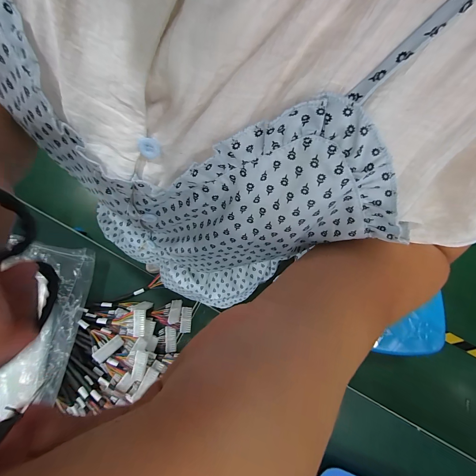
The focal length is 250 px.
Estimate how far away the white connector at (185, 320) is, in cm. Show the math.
Edges: (187, 306), (184, 333)
Actual size ~ 5.7 cm
Apparent size = sqrt((187 - 184)**2 + (333 - 306)**2) = 27 px
Depth = focal length * actual size / apparent size = 250 * 5.7 / 27 = 52.8 cm
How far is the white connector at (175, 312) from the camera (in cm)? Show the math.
Edges: (176, 299), (172, 325)
Actual size ~ 5.4 cm
Apparent size = sqrt((176 - 172)**2 + (325 - 299)**2) = 26 px
Depth = focal length * actual size / apparent size = 250 * 5.4 / 26 = 51.9 cm
